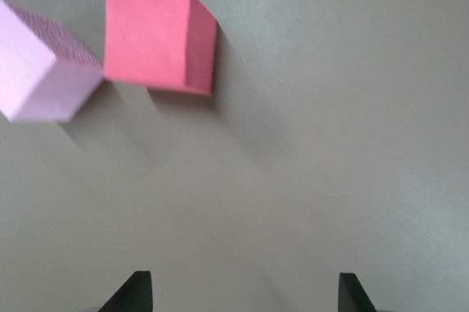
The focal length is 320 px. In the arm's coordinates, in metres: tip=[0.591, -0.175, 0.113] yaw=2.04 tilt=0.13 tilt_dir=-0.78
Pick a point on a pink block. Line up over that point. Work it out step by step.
Pink block: pixel (41, 74)
Going straight down, the gripper lands at: (269, 223)
Gap right in the image ≈ -0.155 m
Gap up in the image ≈ 0.125 m
Image right, in the arm's axes = (cos(yaw), sin(yaw)) = (cos(2.04), sin(2.04)) = (-0.452, 0.892)
Image up, in the arm's axes = (-sin(yaw), cos(yaw)) = (-0.892, -0.452)
Move = gap right · image right + gap up · image up = -0.155 · (-0.452, 0.892) + 0.125 · (-0.892, -0.452) = (-0.041, -0.195) m
Goal = tip + move = (0.591, -0.175) + (-0.041, -0.195) = (0.550, -0.370) m
Length of the move = √((-0.041)² + (-0.195)²) = 0.199 m
Lined up before the move (within 0.02 m)? 0.199 ≥ 0.02, so no
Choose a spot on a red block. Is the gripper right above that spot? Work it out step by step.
Red block: pixel (157, 41)
Going straight down, the gripper lands at: (269, 223)
Gap right in the image ≈ -0.067 m
Gap up in the image ≈ 0.143 m
Image right, in the arm's axes = (cos(yaw), sin(yaw)) = (cos(2.04), sin(2.04)) = (-0.452, 0.892)
Image up, in the arm's axes = (-sin(yaw), cos(yaw)) = (-0.892, -0.452)
Move = gap right · image right + gap up · image up = -0.067 · (-0.452, 0.892) + 0.143 · (-0.892, -0.452) = (-0.097, -0.124) m
Goal = tip + move = (0.591, -0.175) + (-0.097, -0.124) = (0.494, -0.299) m
Length of the move = √((-0.097)² + (-0.124)²) = 0.157 m
Lined up (within 0.02 m)? 0.157 ≥ 0.02, so no
